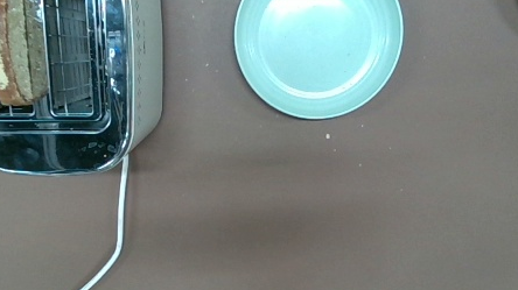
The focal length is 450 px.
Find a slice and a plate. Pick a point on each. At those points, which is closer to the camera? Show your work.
Slice: pixel (11, 22), depth ≈ 34.5 cm
Plate: pixel (319, 25), depth ≈ 54.4 cm
Comparison: 34.5 < 54.4
Closer: slice
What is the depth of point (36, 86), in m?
0.388
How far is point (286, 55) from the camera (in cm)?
55.1
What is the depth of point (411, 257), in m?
0.614
